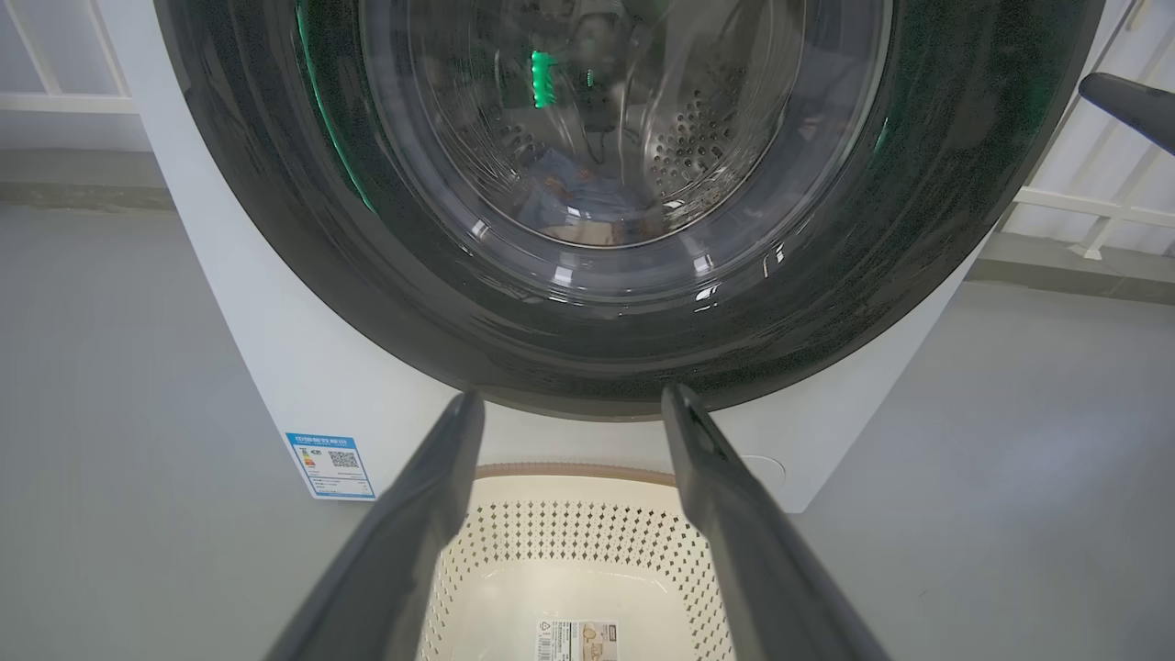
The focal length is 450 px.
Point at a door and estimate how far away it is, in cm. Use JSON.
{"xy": [826, 302], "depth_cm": 30.3}
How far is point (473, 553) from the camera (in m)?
0.455
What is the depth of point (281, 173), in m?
0.253
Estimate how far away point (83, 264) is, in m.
0.788
